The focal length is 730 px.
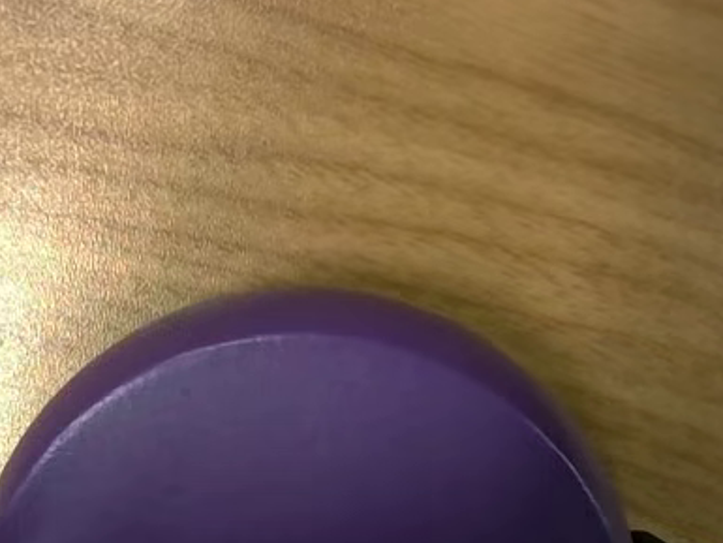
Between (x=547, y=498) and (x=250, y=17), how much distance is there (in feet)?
0.212

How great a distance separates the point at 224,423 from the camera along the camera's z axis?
73 mm

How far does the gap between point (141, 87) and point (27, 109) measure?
15 mm

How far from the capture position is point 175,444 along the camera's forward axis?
0.238 feet

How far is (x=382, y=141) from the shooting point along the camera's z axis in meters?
0.091

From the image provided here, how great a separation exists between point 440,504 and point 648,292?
0.040 metres

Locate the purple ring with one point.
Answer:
(305, 493)

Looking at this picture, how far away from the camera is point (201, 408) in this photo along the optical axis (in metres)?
0.073

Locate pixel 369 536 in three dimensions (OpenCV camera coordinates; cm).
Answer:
(0.1, 2.7, 7.4)

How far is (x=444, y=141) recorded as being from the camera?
9.1 cm

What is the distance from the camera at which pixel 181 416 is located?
0.238 feet

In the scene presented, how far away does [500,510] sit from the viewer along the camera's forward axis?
0.249 ft

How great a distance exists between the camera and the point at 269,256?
0.299 feet

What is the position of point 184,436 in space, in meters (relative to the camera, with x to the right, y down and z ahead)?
(-0.018, 0.017, 0.073)

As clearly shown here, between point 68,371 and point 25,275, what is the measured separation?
13 mm
